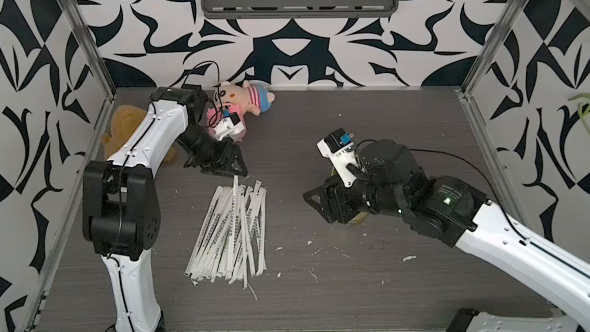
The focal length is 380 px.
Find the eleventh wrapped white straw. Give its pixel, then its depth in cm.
(261, 265), 86.6 cm
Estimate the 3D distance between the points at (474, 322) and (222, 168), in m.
0.542
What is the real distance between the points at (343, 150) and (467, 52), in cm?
77.9
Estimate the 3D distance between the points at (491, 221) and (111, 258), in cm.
51.3
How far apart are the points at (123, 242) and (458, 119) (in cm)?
102.8
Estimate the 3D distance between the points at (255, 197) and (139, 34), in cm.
58.4
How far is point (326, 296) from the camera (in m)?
0.840
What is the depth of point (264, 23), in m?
1.095
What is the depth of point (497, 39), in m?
1.101
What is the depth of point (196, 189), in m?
0.996
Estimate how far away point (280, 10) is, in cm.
96.1
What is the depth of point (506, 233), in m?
0.469
